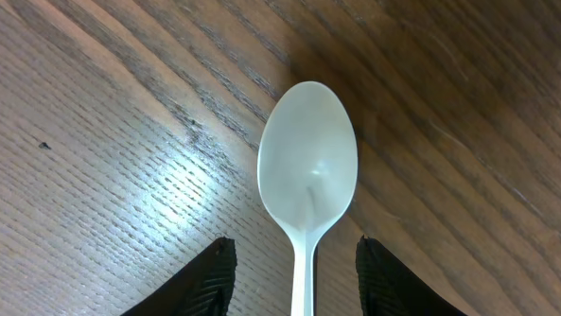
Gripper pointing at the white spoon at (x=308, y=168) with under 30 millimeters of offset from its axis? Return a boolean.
true
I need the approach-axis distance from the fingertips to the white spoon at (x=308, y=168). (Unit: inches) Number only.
1.2
